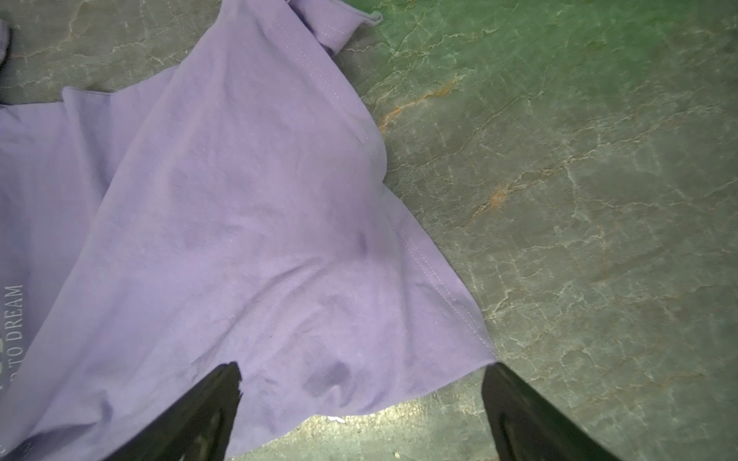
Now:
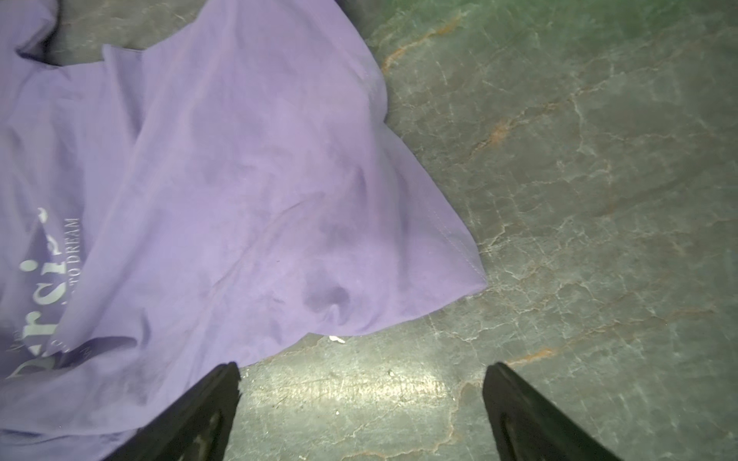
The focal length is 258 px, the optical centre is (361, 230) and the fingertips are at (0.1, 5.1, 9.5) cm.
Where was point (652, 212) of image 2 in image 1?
[644, 277]
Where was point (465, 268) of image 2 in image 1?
[473, 341]
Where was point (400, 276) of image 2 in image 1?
[406, 350]
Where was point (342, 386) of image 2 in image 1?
out of view
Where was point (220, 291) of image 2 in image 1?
[202, 372]
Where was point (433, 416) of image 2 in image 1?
out of view
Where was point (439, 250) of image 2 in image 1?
[446, 321]
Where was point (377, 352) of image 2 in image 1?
[380, 432]
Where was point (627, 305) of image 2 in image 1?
[626, 371]
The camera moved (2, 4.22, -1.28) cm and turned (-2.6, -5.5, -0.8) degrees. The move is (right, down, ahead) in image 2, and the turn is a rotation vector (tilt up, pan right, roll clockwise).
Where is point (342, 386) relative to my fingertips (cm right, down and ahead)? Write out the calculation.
Same point in image 1: out of view, so can't triangulate
Depth ≈ 22.4 cm
Right of the camera ≈ -1.6 cm
Down from the camera ≈ 12.7 cm
Offset = (right, down, depth) - fingertips = (-1.6, 12.7, 22.4) - (0.1, 5.1, 9.5) = (-1.7, 7.6, 12.9) cm
Between the fingers? no
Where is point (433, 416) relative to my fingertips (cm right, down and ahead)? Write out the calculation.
Same point in image 1: out of view, so can't triangulate
Depth ≈ 21.2 cm
Right of the camera ≈ 6.0 cm
Down from the camera ≈ 14.3 cm
Offset = (right, down, depth) - fingertips = (6.0, 14.3, 21.2) - (0.1, 5.1, 9.5) = (5.9, 9.2, 11.7) cm
Between the fingers? no
